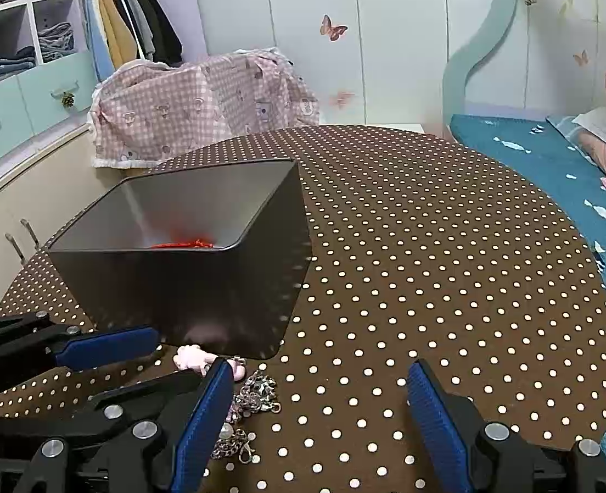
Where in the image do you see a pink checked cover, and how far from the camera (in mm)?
[199, 102], 901 mm

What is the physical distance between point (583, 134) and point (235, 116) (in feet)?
4.41

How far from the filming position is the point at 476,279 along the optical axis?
187mm

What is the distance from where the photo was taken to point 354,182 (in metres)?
0.32

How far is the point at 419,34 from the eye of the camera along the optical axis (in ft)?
4.07

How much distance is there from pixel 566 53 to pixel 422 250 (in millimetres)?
1699

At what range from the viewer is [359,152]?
1.260 ft

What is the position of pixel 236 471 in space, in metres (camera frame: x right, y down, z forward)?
(-0.029, 0.093, 0.117)

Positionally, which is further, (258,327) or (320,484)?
(258,327)

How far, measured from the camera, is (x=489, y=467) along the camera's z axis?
57mm

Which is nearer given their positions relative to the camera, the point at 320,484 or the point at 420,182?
the point at 320,484

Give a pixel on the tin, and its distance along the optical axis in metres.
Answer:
[188,300], 0.150 metres

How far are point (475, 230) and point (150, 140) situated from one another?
3.515 ft

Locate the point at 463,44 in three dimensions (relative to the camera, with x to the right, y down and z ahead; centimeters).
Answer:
(70.0, -93.1, 121.0)

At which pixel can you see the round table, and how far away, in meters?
[430, 278], 0.195 meters

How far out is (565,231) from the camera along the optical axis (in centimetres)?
20.9

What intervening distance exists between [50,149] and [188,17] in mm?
950

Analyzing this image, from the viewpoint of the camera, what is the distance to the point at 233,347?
0.536 feet

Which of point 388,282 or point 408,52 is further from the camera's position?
point 408,52

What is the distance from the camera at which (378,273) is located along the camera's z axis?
20.6cm
